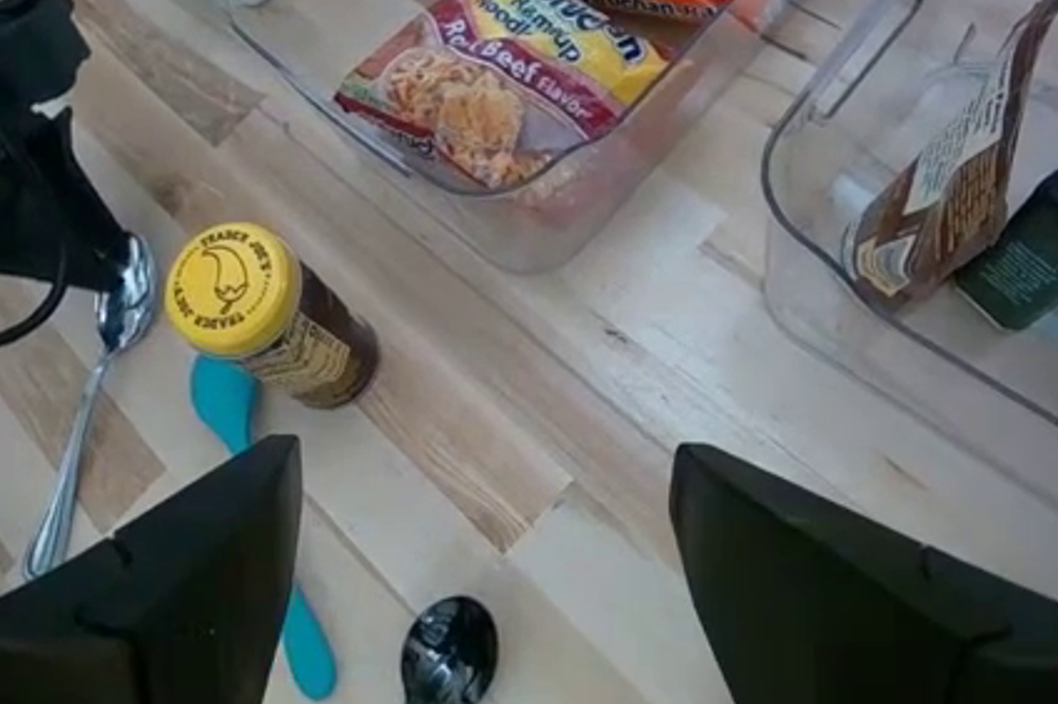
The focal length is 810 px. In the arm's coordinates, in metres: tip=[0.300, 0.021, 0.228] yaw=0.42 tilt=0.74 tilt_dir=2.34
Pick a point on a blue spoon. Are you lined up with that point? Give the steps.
Blue spoon: at (218, 398)
Where the gripper would land, going straight down: (618, 570)
Gap right in the image ≈ -0.178 m
Gap up in the image ≈ 0.079 m
Image right, in the arm's axes = (cos(yaw), sin(yaw)) = (cos(0.42), sin(0.42)) = (0.913, 0.408)
Image up, in the arm's axes = (-sin(yaw), cos(yaw)) = (-0.408, 0.913)
Move = gap right × image right + gap up × image up = -0.178 × (0.913, 0.408) + 0.079 × (-0.408, 0.913) = (-0.195, 0.000) m
Target = tip + move = (0.300, 0.021) + (-0.195, 0.000) = (0.105, 0.021) m
Distance to move = √((-0.195)² + 0.000²) = 0.195 m
Lined up (within 0.02 m)? 0.195 ≥ 0.02, so no
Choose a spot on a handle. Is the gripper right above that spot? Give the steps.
Handle: at (51, 542)
Where the gripper would land, going straight down: (618, 570)
Gap right in the image ≈ -0.273 m
Gap up in the image ≈ 0.014 m
Image right, in the arm's axes = (cos(yaw), sin(yaw)) = (cos(0.42), sin(0.42)) = (0.913, 0.408)
Image up, in the arm's axes = (-sin(yaw), cos(yaw)) = (-0.408, 0.913)
Move = gap right × image right + gap up × image up = -0.273 × (0.913, 0.408) + 0.014 × (-0.408, 0.913) = (-0.255, -0.099) m
Target = tip + move = (0.300, 0.021) + (-0.255, -0.099) = (0.045, -0.078) m
Distance to move = √((-0.255)² + (-0.099)²) = 0.274 m
Lined up (within 0.02 m)? 0.274 ≥ 0.02, so no
